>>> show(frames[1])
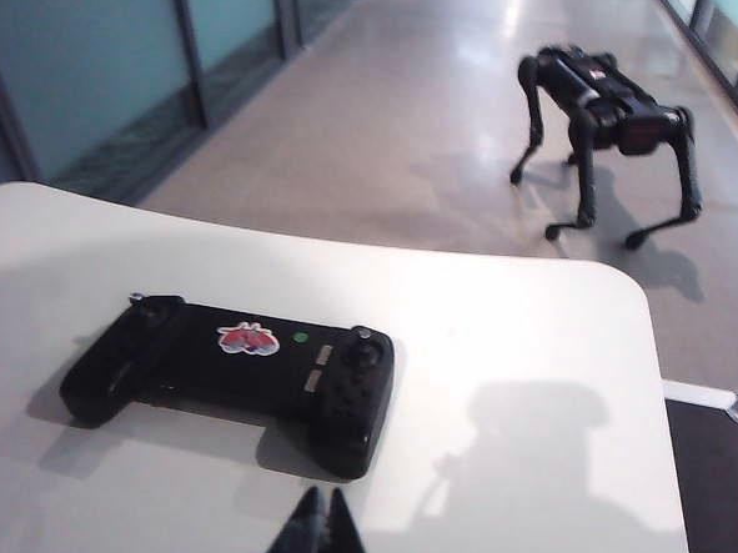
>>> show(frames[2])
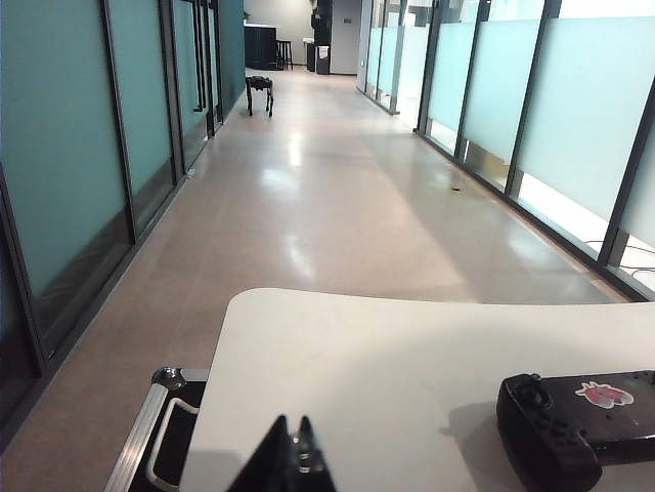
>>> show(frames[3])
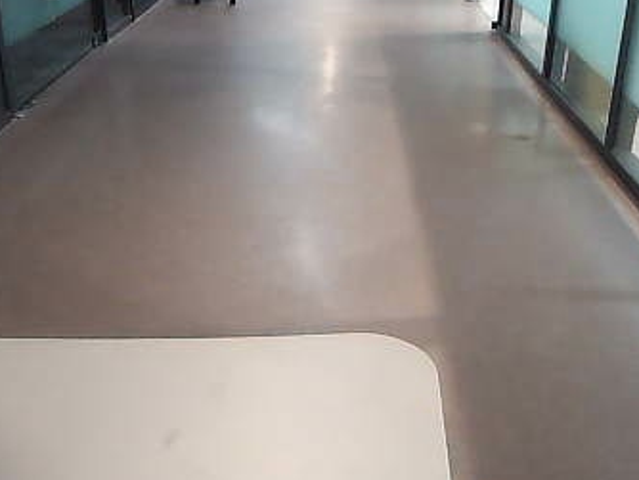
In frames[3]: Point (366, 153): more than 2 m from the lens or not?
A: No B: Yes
B

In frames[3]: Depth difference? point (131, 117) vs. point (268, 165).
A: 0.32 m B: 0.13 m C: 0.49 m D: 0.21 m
C

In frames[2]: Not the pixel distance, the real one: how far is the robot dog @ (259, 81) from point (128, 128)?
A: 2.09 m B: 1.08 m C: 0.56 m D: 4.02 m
D

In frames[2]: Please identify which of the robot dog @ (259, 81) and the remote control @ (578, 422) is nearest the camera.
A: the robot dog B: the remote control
B

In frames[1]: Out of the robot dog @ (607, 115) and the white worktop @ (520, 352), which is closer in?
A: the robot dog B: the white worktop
B

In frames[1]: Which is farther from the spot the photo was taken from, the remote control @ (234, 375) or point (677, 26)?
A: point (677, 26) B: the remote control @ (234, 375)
A

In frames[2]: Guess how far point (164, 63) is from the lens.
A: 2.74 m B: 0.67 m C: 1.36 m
A

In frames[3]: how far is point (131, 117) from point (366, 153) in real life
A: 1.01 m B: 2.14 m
A

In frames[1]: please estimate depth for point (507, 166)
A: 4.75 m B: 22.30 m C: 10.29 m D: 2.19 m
D

